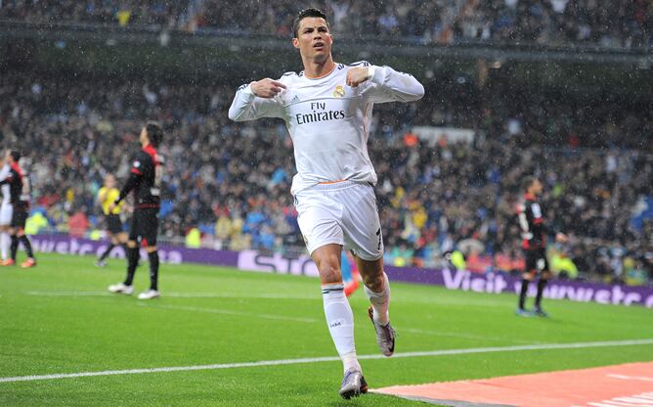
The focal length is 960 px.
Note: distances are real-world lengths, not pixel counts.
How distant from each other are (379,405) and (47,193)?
89.8ft

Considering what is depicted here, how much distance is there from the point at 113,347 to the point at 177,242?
1965 centimetres

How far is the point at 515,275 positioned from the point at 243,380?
1821cm

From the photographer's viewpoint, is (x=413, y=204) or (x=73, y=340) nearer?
(x=73, y=340)

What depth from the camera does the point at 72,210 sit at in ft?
99.1

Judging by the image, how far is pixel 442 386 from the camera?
721cm

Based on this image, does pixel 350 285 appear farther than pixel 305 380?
Yes

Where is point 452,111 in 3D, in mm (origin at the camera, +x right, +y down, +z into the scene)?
(4446, -3270, 34094)

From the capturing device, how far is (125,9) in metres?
33.2

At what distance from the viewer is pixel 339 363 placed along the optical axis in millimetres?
8312

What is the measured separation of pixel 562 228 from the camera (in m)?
27.8

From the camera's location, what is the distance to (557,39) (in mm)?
28969

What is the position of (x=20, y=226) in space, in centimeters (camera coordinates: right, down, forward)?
(-571, 43, 1795)

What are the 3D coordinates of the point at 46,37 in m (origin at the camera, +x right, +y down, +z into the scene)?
(-9.46, -5.60, 32.53)

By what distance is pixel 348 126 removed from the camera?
6.39m

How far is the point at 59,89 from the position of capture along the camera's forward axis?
36531mm

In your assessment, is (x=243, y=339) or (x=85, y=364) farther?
(x=243, y=339)

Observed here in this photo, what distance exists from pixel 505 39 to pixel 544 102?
4613mm

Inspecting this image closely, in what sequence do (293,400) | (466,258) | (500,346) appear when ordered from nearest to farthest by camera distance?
(293,400) < (500,346) < (466,258)

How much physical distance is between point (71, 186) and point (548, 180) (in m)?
15.4

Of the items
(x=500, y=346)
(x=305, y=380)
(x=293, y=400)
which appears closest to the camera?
(x=293, y=400)

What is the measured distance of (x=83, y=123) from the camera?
1369 inches

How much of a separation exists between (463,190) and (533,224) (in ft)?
45.4
